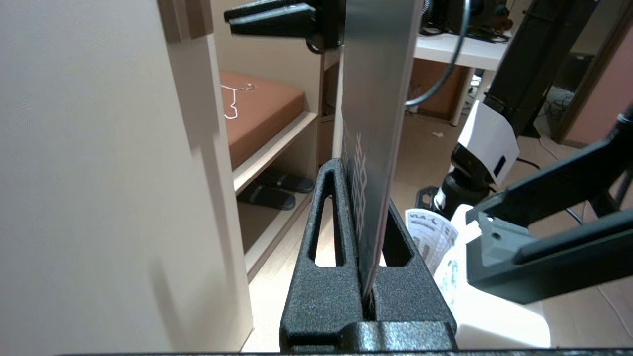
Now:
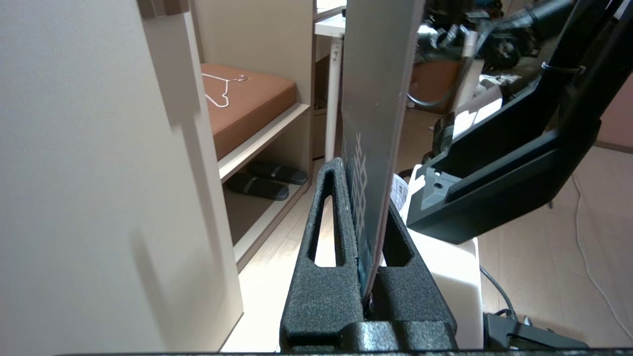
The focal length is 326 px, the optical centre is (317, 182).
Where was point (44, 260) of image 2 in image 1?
[66, 297]
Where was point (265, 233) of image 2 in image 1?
[273, 242]
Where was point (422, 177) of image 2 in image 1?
[475, 223]
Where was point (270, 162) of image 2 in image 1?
[277, 170]
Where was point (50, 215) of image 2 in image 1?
[72, 252]
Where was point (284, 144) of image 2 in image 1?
[292, 152]
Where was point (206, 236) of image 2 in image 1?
[221, 255]
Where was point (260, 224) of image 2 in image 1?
[269, 234]
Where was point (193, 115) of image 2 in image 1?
[212, 135]
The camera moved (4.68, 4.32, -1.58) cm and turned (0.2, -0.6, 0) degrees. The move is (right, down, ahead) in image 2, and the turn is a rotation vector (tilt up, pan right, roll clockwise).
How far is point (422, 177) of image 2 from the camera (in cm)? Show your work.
Match in image 1: (475, 223)
Lens distortion: small
With the camera's turn undone = (475, 223) rotated by (-0.2, 0.6, 0) degrees = (479, 224)
Parallax in x = 479 - 422 = 57 px
Pixels from centre = 479 - 317 = 162 px
Depth = (focal length * move right - pixels from centre * move ahead) / parallax = (326 * 4.68 - 162 * (-1.58)) / 57 = (1525.68 - (-255.96)) / 57 = 1781.64 / 57 = 31.3 cm
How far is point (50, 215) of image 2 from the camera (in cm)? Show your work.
Match in image 1: (72, 252)
Lens distortion: small
With the camera's turn undone = (72, 252) rotated by (-0.2, 0.6, 0) degrees = (77, 253)
Parallax in y = 253 - 215 = 38 px
Pixels from centre = 253 - 182 = 71 px
Depth = (focal length * move down - pixels from centre * move ahead) / parallax = (326 * 4.32 - 71 * (-1.58)) / 38 = (1408.32 - (-112.18)) / 38 = 1520.5 / 38 = 40.0 cm
